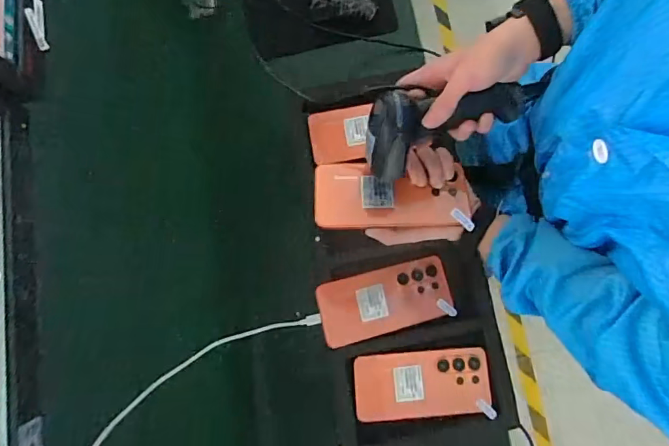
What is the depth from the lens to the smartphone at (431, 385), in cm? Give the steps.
Opposite edges: (353, 391), (490, 379)
Actual size across the view ~ 17.5 cm
Size in the image = sqrt((490 - 353)**2 + (391 - 379)**2) = 138 px
Focal length ~ 460 px
Depth = focal length * actual size / size in the image = 460 * 17.5 / 138 = 58.3 cm
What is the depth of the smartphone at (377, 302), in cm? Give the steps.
Opposite edges: (320, 318), (447, 283)
Actual size across the view ~ 17.2 cm
Size in the image = sqrt((447 - 320)**2 + (318 - 283)**2) = 132 px
Depth = focal length * actual size / size in the image = 460 * 17.2 / 132 = 59.9 cm
